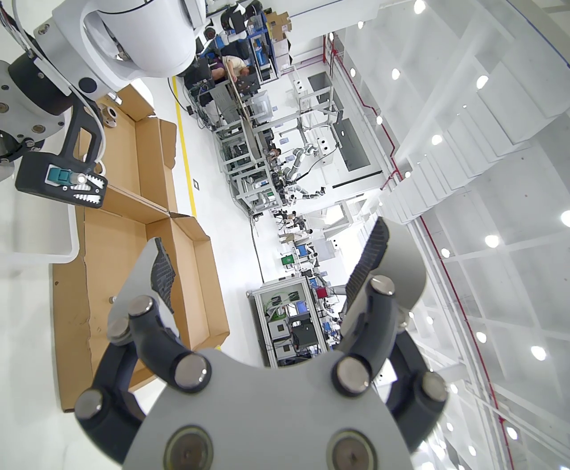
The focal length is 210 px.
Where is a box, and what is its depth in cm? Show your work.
Pixel: (278, 23)
Opposite edges: (267, 28), (290, 23)
Apparent size = √((290 - 267)² + (28 - 23)²) = 24 px
Actual size ≈ 40.1 cm
Depth = focal length · actual size / apparent size = 210 · 40.1 / 24 = 350.9 cm
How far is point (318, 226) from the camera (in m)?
6.065
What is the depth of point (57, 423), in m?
0.228
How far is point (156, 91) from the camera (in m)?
2.254
